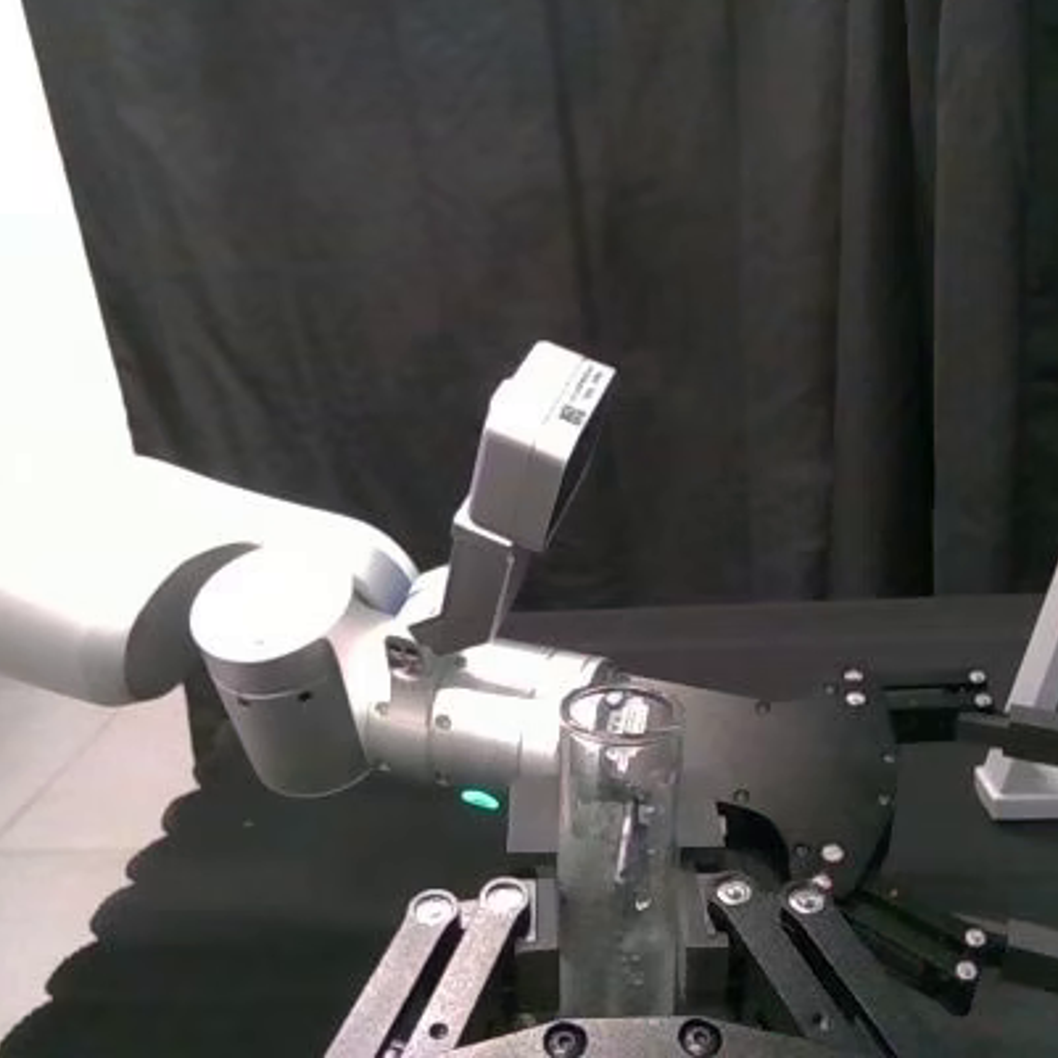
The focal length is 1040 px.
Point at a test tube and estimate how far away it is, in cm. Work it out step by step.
Location: (618, 848)
Endpoints: (558, 850), (674, 850)
Apparent span = 674 - 558 = 116 px
True span ≈ 1.6 cm
Distance = focal length · true span / apparent span = 1040 · 1.6 / 116 = 14.3 cm
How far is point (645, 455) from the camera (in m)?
1.22
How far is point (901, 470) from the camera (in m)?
0.95
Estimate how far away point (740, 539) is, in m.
1.20
